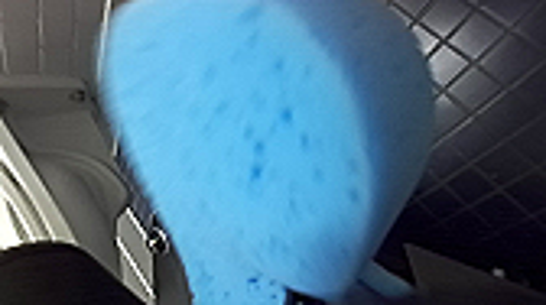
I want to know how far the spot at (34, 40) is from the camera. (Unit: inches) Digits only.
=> 27.1
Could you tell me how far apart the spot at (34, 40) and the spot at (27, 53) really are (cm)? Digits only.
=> 3.9
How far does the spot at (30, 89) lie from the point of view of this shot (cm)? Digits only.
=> 74.2
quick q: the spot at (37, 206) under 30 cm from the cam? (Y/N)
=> N
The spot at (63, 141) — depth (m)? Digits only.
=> 0.836
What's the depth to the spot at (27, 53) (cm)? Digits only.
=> 70.0
